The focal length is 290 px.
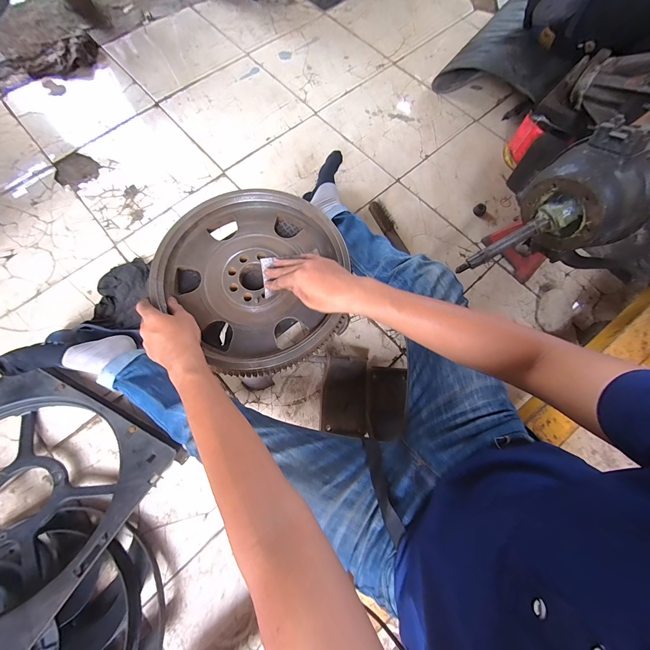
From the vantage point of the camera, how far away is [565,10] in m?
0.793

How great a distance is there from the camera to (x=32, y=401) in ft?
2.299

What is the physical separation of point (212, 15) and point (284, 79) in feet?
1.482

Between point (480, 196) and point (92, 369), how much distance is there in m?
1.177

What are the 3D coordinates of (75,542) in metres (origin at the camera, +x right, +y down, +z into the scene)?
(-0.574, 0.501, 0.667)

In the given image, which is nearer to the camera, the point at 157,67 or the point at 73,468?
the point at 73,468

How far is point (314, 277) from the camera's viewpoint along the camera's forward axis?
39.7 cm

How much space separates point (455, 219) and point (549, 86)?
1.553 ft

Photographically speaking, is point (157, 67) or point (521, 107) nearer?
point (521, 107)

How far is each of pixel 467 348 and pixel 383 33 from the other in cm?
140.8

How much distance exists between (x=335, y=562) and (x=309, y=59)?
147.2 cm

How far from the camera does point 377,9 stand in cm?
116.4

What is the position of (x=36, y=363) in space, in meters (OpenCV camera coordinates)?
(-0.633, 0.084, 0.637)

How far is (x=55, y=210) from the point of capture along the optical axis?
89.7 centimetres

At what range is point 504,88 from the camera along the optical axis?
1031 mm

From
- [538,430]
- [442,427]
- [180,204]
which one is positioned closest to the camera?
[442,427]

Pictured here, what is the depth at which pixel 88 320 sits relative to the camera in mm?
782

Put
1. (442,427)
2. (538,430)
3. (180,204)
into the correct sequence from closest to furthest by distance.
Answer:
(442,427), (538,430), (180,204)

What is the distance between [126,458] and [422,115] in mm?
1347

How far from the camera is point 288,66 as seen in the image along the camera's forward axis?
1082 mm

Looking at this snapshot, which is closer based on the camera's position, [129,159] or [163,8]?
[129,159]

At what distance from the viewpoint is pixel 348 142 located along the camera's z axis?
3.251ft

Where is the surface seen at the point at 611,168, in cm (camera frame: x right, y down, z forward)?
(44.9, -24.6, 45.5)
